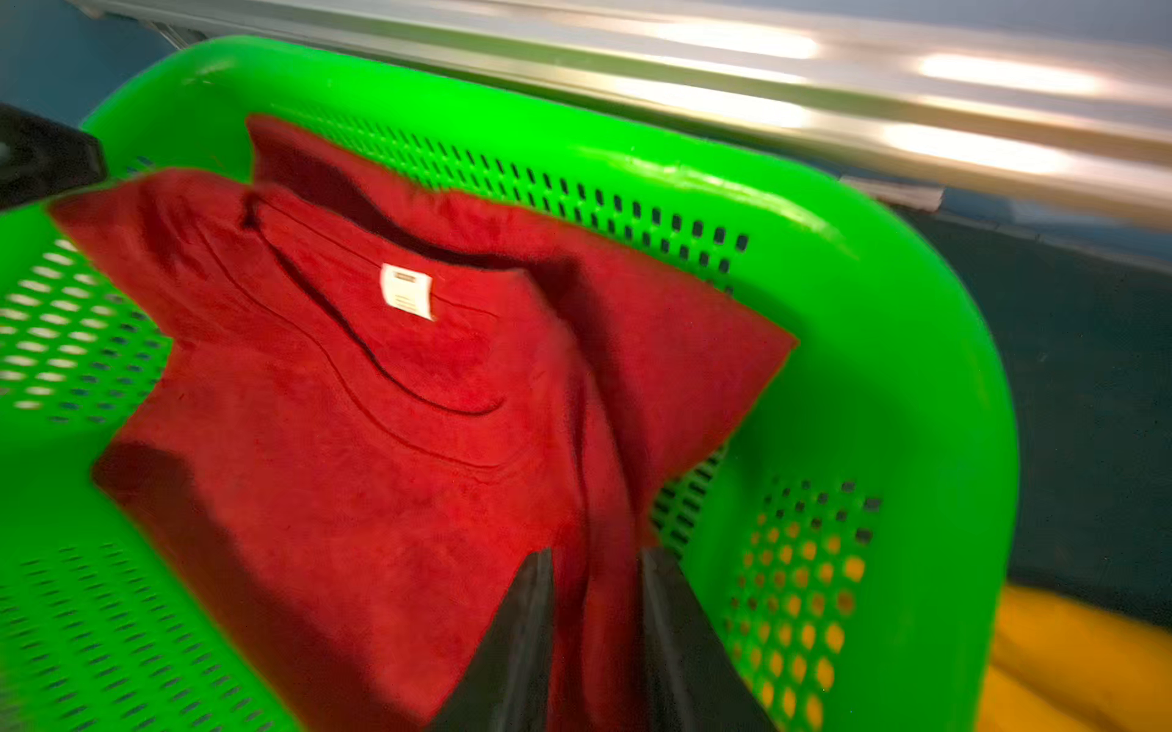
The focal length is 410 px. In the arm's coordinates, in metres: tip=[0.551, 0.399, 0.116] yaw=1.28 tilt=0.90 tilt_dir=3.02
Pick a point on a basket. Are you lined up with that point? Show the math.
Basket: pixel (836, 529)
Where the gripper would land, going straight down: (621, 574)
Error right in the picture ~ 0.065 m
Error up in the picture ~ 0.013 m
Picture right, in the arm's axes = (cos(yaw), sin(yaw)) = (cos(1.28), sin(1.28)) = (0.287, 0.958)
Picture up, in the arm's axes = (-sin(yaw), cos(yaw)) = (-0.958, 0.287)
Move = error right * picture right + error up * picture up = 0.065 * (0.287, 0.958) + 0.013 * (-0.958, 0.287) = (0.006, 0.066) m
Goal = tip + move = (0.551, 0.399) + (0.006, 0.066) = (0.557, 0.465) m
Length of the move = sqrt(0.006**2 + 0.066**2) = 0.066 m
Lined up (within 0.02 m)? 0.066 >= 0.02, so no
